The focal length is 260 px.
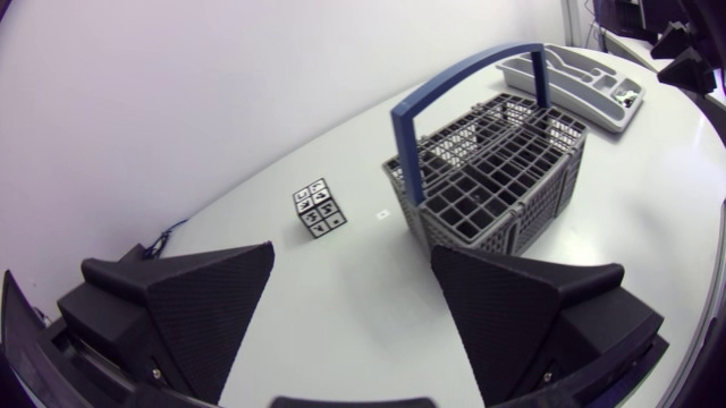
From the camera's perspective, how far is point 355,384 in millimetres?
219

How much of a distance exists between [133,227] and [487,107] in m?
0.98

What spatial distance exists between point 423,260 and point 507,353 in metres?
0.27

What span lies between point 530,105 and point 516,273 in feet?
0.99

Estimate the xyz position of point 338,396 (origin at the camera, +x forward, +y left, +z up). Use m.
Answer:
(0.213, 0.015, -0.233)

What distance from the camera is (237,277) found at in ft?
0.24

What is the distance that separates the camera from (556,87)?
1.221 ft

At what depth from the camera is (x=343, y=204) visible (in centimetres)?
44.9

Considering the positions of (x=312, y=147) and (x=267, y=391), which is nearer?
(x=267, y=391)

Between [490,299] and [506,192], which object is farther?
[506,192]

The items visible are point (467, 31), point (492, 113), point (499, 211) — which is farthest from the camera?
point (467, 31)

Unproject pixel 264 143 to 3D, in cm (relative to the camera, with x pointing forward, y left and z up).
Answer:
(66.4, 23.7, 11.3)

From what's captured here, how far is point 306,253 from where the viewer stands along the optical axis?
0.40 m

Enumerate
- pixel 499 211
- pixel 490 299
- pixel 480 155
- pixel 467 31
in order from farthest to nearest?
pixel 467 31
pixel 480 155
pixel 499 211
pixel 490 299

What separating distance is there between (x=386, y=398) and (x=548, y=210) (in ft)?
0.86

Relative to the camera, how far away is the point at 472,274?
0.241 ft

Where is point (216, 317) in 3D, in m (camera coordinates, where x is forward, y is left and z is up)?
(0.059, 0.039, -0.038)

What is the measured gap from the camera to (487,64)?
17.6cm

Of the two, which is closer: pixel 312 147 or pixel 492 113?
pixel 492 113

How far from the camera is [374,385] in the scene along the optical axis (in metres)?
0.21

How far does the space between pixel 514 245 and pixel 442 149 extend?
12.8 centimetres

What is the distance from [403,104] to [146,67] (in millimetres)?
645

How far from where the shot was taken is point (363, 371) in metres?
0.23
